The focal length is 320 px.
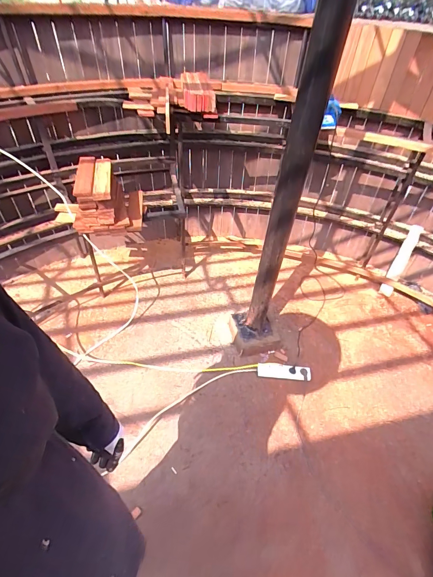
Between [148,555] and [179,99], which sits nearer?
[148,555]

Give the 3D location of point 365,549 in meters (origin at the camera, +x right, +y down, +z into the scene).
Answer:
(0.481, 0.840, 1.041)

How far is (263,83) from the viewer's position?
5.327 ft

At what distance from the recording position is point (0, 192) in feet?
5.335

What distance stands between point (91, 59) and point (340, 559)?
2330 millimetres

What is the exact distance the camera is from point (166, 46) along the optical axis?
5.612 feet

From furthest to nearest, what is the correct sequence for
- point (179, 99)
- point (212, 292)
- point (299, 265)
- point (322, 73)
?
1. point (299, 265)
2. point (212, 292)
3. point (179, 99)
4. point (322, 73)

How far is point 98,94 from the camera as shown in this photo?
60.22 inches

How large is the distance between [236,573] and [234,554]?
0.046 meters

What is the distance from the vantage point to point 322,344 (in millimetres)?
1600

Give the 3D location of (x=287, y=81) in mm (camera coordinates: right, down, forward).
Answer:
(356, -1047, 1631)

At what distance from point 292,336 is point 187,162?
1147mm

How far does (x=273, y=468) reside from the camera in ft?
4.041

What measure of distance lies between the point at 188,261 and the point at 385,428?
133.5 centimetres

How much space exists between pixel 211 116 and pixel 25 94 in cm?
86.3

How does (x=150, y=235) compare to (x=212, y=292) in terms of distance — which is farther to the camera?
(x=150, y=235)

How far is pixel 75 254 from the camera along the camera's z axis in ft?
6.321

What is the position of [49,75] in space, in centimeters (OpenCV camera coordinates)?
(-82.1, -105.0, 159.2)

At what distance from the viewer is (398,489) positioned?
46.17 inches

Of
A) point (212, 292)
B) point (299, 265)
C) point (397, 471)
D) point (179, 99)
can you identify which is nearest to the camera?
point (397, 471)

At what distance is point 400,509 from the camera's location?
3.692ft

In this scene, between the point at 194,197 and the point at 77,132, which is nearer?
the point at 77,132

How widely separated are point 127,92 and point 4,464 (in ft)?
5.964
